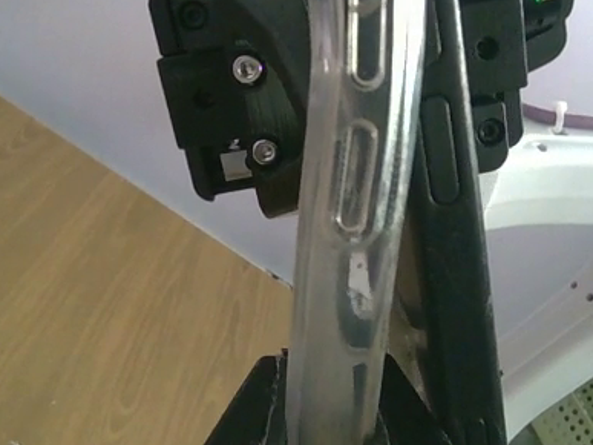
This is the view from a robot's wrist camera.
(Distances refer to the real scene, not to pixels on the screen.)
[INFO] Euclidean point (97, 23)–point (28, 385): 39.1 cm
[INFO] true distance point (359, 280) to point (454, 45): 3.0 cm
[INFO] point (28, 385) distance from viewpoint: 45.6 cm
